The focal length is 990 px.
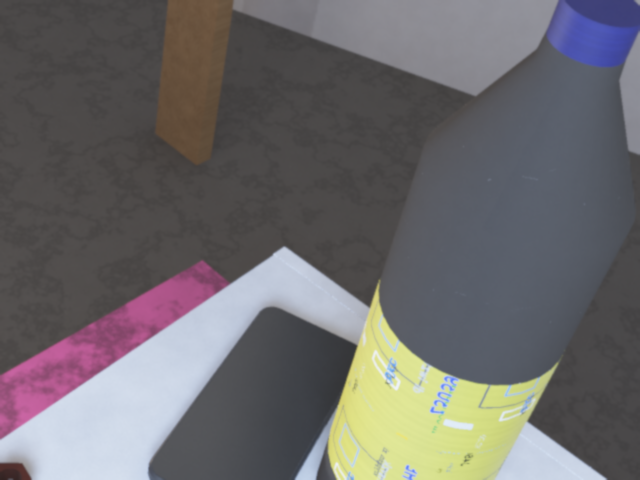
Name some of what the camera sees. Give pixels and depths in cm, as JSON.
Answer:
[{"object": "phone", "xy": [260, 404], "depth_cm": 57.1}]

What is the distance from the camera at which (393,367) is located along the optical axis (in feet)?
1.43

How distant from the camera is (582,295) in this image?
0.39 meters

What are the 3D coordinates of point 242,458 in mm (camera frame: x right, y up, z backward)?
(-42, -119, -541)

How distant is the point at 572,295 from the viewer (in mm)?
386

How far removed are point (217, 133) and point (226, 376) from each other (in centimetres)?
227.9

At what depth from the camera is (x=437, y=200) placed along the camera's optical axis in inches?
14.91

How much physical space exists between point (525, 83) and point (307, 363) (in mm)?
286

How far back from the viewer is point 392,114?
3.05 m

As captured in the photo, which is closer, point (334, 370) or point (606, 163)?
point (606, 163)

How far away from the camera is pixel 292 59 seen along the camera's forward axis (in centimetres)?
317.4

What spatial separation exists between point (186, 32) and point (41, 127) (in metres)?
0.51

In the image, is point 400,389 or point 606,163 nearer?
point 606,163

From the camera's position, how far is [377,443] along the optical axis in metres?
0.46

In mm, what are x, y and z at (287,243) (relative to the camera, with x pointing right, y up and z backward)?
(-83, -9, -2534)

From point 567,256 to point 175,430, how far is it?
0.876 ft

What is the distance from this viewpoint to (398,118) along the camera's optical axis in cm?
304.4

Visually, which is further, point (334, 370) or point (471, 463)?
point (334, 370)
